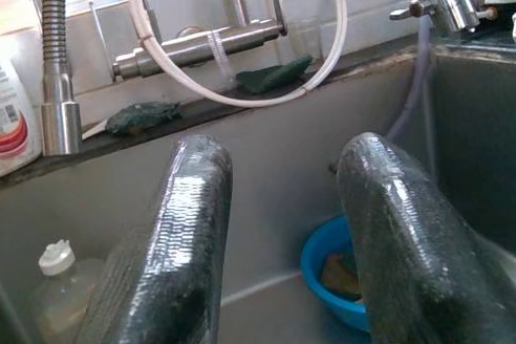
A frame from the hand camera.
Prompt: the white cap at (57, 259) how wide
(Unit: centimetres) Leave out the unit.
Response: 3.0

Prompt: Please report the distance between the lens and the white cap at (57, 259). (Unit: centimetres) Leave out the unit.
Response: 35.4

